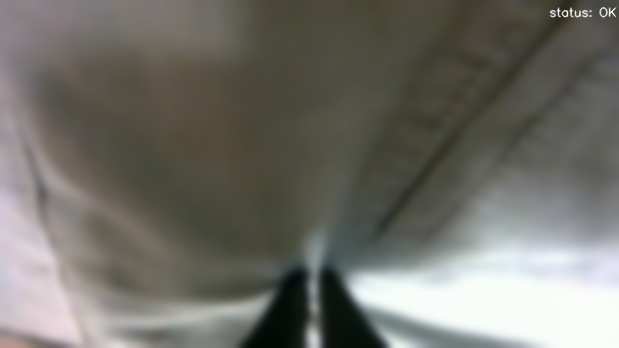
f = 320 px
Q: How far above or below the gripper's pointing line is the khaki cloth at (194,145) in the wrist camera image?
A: Up: 46 mm.
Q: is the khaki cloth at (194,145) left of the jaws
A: Yes.
